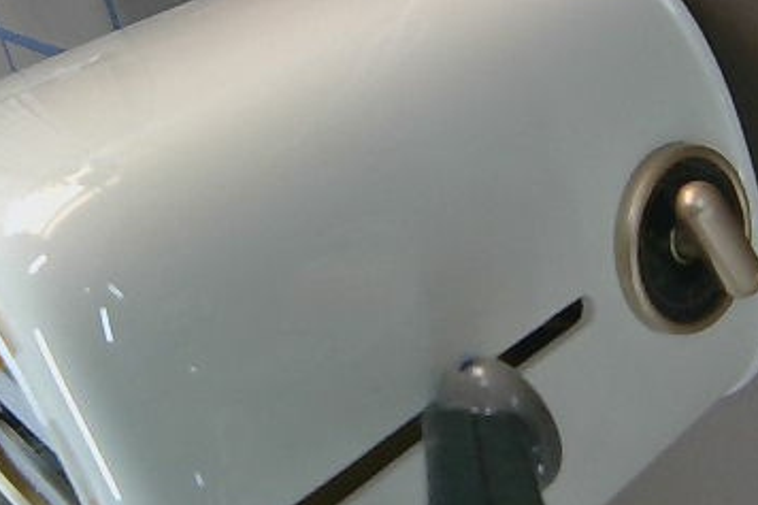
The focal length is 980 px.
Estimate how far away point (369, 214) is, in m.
0.171
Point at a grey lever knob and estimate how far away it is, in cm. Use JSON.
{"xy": [710, 233], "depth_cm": 19.3}
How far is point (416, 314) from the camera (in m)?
0.170
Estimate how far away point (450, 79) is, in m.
0.189
